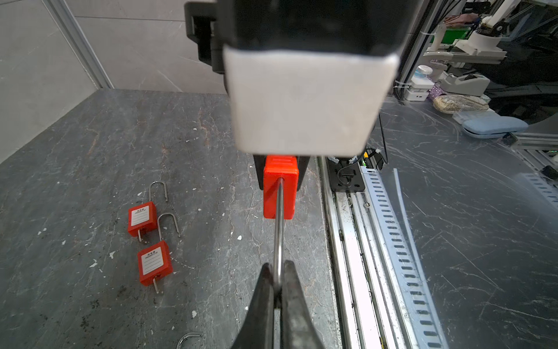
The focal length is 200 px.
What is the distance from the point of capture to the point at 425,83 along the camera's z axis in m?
0.630

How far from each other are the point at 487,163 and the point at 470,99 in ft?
0.811

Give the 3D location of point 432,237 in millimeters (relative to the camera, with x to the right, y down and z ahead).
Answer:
(274, 120, 347)

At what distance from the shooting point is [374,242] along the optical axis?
0.342 meters

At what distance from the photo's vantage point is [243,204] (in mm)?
382

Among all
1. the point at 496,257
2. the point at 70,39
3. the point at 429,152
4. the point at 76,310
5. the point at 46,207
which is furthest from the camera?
the point at 70,39

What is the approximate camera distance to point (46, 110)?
53.4 centimetres

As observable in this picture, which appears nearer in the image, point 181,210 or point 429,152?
point 181,210

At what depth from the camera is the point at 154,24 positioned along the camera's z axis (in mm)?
592

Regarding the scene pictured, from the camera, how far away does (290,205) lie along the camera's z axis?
0.127 metres

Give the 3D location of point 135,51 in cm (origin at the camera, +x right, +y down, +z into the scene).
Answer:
(-47.0, -34.9, 64.2)

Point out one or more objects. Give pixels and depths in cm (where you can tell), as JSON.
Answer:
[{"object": "shackle", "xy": [279, 236]}, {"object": "red padlock", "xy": [280, 194], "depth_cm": 10.7}, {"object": "counter", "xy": [91, 150], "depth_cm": 46.8}]

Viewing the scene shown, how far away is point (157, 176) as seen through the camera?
423 millimetres

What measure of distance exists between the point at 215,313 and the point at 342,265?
199 millimetres

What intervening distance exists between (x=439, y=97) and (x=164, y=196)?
82.2 cm

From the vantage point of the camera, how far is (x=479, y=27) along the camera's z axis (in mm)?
939

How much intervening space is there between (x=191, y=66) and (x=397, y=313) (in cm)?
79.7

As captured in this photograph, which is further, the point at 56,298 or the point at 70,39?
the point at 70,39
